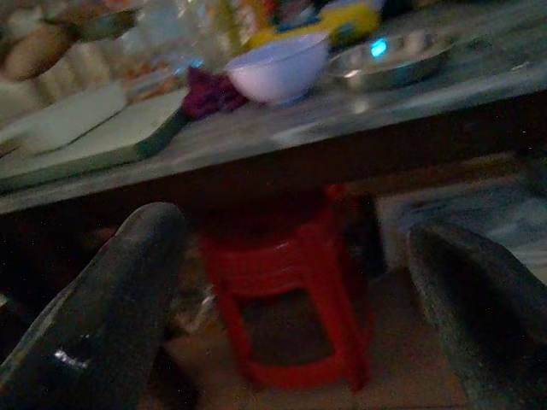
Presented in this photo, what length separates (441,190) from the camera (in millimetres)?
874

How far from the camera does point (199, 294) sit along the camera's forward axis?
41.44 inches

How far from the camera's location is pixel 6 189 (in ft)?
1.66

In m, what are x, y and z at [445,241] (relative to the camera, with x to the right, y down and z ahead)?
(0.042, 0.009, 0.084)

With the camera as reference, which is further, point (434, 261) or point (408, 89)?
point (408, 89)

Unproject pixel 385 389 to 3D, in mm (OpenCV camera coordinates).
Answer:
(264, 441, 810)

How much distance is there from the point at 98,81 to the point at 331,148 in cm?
94.4

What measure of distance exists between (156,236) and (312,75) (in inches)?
14.84

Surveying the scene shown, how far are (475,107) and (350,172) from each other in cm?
13.3

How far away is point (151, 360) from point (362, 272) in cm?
101.6

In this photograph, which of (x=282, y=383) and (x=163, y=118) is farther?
(x=282, y=383)

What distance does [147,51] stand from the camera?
95.9 centimetres

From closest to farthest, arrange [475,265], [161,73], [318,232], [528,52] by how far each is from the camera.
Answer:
[475,265] → [528,52] → [318,232] → [161,73]

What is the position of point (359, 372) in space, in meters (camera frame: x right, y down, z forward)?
(0.201, 0.401, 0.814)

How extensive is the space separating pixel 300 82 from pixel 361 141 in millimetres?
118

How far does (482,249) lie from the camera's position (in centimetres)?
7.5

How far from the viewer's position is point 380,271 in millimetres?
1086

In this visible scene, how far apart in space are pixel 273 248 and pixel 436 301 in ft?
1.81

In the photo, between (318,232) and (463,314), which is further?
(318,232)

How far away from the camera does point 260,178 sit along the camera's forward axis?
15.73 inches

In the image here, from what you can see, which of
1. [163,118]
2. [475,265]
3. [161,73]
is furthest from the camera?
[161,73]

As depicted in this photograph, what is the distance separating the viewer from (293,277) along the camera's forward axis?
0.66 meters

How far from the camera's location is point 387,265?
106.3cm
